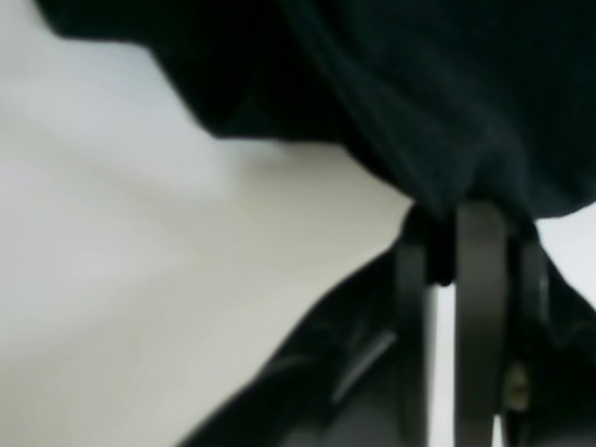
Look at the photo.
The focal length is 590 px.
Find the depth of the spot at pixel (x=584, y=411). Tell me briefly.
The spot at pixel (x=584, y=411) lies at roughly 2.6 inches from the camera.
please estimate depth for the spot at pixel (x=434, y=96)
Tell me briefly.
Looking through the camera, the spot at pixel (x=434, y=96) is about 4.7 inches away.
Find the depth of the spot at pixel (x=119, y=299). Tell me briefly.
In this image, the depth of the spot at pixel (x=119, y=299) is roughly 6.0 inches.
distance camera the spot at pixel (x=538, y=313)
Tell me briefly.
The spot at pixel (x=538, y=313) appears at a camera distance of 3.2 inches.
